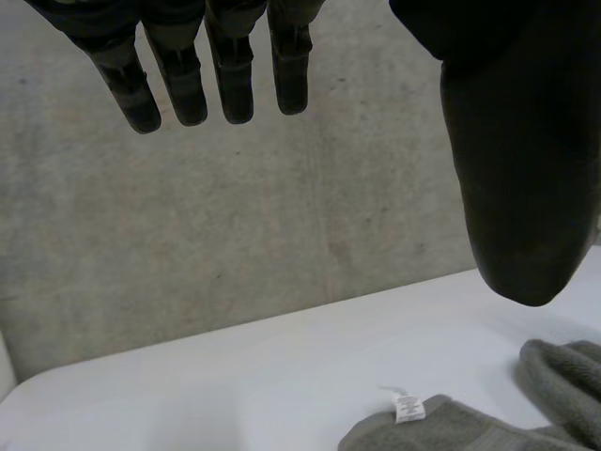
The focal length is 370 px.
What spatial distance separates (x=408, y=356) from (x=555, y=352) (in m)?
0.178

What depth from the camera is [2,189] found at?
0.583 m

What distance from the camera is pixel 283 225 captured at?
704 millimetres

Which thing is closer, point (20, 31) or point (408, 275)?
point (20, 31)

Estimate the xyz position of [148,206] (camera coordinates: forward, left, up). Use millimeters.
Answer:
(640, 266, 39)

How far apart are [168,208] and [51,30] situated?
325 millimetres

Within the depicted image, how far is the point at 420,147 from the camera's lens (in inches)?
29.56

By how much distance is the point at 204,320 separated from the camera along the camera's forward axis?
2.273 feet

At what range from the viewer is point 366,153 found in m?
0.725

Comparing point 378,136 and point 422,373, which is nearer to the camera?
point 422,373

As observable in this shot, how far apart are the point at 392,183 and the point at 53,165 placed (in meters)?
0.610

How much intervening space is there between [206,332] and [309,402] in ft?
1.003

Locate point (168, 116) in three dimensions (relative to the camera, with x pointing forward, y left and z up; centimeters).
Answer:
(62.7, 22.7, 19.2)

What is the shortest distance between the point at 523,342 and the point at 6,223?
0.813 metres

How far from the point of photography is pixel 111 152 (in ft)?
2.012

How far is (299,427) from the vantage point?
1.364 ft

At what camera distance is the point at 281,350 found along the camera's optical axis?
0.590 m

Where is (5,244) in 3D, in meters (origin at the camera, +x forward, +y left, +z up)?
(0.595, 0.483, -0.026)

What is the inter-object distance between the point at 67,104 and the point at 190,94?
0.584 metres

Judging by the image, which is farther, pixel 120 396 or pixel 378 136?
pixel 378 136

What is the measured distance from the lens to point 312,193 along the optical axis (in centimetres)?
70.9
